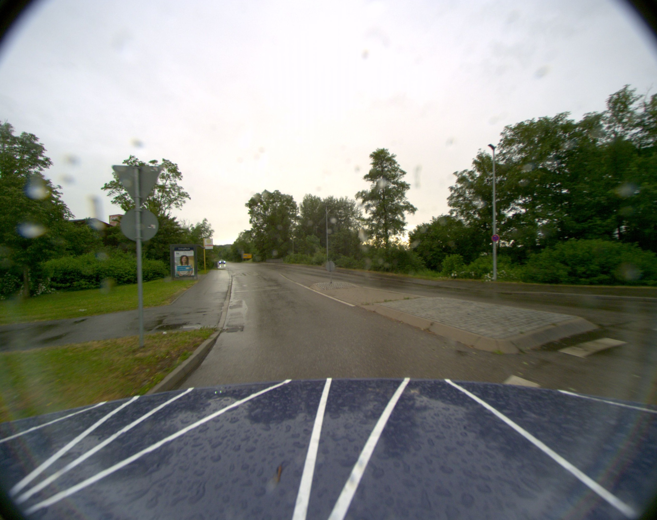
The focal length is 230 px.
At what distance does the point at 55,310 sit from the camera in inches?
333

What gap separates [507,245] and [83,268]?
101ft

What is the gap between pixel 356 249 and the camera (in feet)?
100

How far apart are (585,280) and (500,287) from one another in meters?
3.50

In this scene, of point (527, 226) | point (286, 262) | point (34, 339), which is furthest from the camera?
point (286, 262)

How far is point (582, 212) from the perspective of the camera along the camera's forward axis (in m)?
13.5

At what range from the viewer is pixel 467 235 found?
20.6m

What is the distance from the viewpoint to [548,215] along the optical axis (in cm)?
1381

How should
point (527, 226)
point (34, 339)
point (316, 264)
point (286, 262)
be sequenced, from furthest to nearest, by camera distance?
point (286, 262), point (316, 264), point (527, 226), point (34, 339)

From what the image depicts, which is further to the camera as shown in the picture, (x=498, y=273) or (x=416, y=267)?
(x=416, y=267)

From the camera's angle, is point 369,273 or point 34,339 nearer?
point 34,339

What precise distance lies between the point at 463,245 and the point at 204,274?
951 inches

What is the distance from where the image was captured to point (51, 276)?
1197 cm

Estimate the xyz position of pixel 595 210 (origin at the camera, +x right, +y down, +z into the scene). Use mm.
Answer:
(15274, -2965, 13251)

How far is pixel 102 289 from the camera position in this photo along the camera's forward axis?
15246 mm

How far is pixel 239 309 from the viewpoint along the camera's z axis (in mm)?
8574

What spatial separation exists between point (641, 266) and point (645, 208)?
20.1ft

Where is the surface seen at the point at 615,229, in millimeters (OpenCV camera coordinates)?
(17458, -1985, 14110)

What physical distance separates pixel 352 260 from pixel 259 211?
4154 cm

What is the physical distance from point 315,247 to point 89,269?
32.1 metres

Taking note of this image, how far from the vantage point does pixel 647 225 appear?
40.1ft

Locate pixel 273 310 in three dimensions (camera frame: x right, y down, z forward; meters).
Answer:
(-1.98, 1.68, 8.11)

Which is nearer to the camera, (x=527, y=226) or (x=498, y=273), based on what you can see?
(x=498, y=273)
